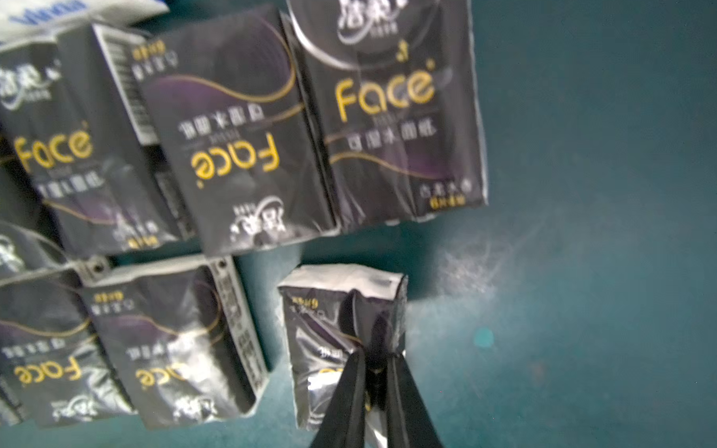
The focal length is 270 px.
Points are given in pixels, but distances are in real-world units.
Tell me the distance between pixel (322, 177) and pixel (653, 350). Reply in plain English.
Around 16.0 cm.

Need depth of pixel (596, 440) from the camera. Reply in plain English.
It's 12.9 cm away.

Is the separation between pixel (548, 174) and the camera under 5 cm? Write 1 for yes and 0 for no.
0

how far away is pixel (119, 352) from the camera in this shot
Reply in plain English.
The camera is 10.6 cm from pixel (119, 352).

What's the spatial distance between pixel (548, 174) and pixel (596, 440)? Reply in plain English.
About 13.1 cm.

